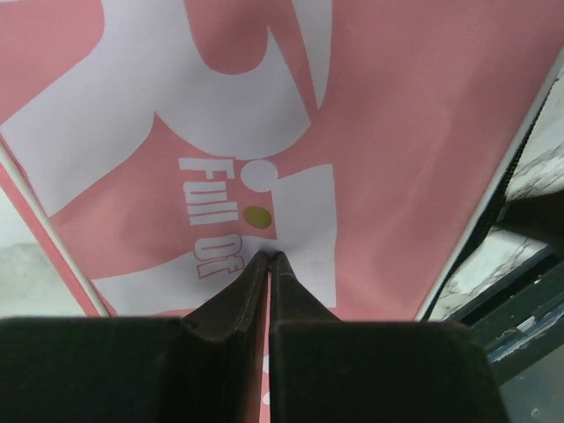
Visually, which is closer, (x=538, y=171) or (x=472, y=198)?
(x=472, y=198)

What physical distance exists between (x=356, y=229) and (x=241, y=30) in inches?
3.50

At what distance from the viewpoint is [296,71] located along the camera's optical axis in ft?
0.373

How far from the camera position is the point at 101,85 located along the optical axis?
108mm

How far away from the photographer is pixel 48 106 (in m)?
0.109

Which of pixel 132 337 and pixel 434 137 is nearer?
pixel 132 337

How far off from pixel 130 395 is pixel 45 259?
0.141 metres

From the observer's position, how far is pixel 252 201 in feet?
0.446

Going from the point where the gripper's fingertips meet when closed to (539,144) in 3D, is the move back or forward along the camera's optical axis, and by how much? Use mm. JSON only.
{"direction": "forward", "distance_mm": 35}

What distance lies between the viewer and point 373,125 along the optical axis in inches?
4.93

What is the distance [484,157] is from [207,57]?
0.106 metres

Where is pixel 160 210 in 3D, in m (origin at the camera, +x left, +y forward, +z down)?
(0.047, 0.131, -0.002)

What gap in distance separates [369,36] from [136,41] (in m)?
0.072

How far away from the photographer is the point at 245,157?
0.126 m

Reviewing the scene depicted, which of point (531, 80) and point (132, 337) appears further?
point (531, 80)

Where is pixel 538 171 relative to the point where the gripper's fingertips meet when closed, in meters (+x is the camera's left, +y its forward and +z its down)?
(-0.151, 0.046, -0.044)

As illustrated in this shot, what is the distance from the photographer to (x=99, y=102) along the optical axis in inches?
4.33

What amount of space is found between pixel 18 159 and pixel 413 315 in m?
0.180

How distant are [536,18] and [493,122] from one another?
3.3cm

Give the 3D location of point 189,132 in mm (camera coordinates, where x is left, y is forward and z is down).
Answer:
(33, 119, -29)

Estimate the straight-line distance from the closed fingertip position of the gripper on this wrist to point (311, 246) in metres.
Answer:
0.019

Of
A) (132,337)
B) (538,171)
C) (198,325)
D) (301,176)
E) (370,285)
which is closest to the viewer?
(132,337)

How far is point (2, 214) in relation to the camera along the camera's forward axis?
0.418 ft

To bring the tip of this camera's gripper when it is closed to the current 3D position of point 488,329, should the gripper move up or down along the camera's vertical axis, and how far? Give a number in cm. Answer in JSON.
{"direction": "down", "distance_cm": 7.4}

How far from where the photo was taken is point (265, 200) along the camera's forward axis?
13.6cm

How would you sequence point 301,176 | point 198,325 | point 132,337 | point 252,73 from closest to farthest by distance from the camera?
point 132,337 < point 198,325 < point 252,73 < point 301,176

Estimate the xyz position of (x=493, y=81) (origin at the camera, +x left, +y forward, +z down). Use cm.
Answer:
(-7.1, 11.6, -4.5)
